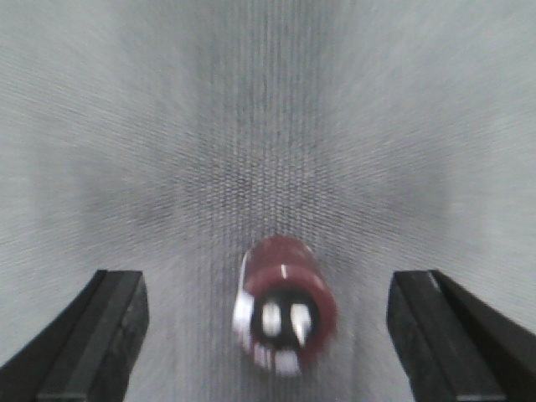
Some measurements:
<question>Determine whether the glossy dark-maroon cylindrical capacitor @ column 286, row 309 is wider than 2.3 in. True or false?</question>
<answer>false</answer>
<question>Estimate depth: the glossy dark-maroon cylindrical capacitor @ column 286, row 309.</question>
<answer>121 mm</answer>
